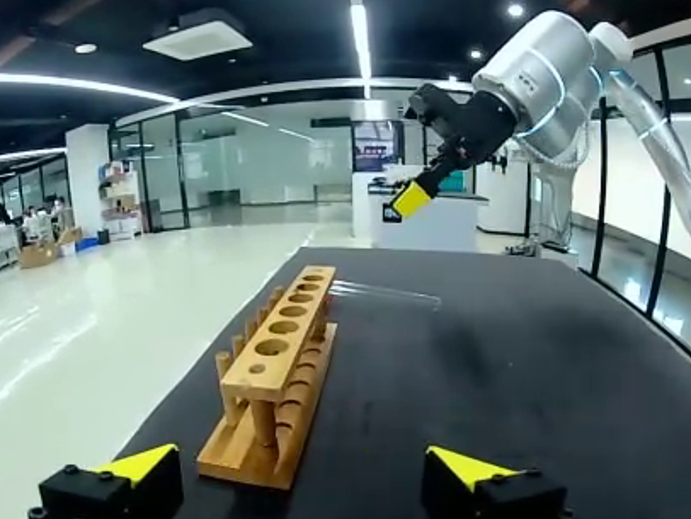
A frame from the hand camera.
Q: Is the spot at (322, 133) or is the rack at (274, 375) the farther one from the camera?
A: spot at (322, 133)
Q: What is the depth value of the spot at (376, 22)? (in m)
A: 3.41
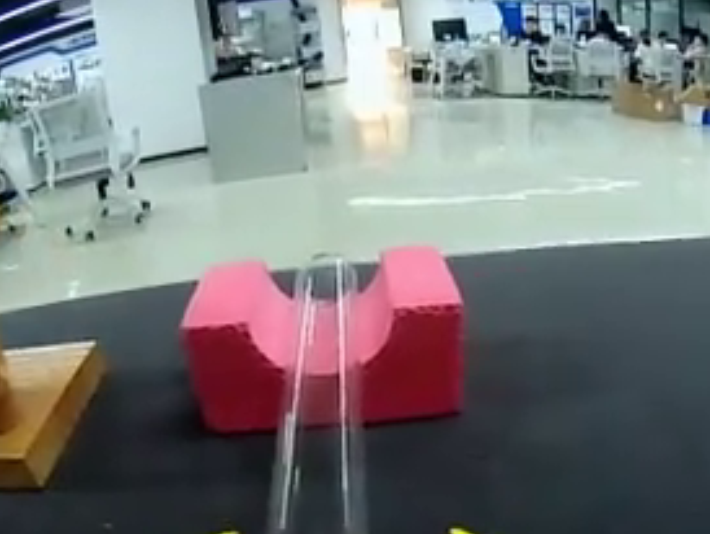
Q: Is the spot at (687, 143) or is the spot at (700, 213) the farther one from the camera?
A: spot at (687, 143)
Q: What is the depth value of the spot at (496, 273)? (in m)
A: 0.25
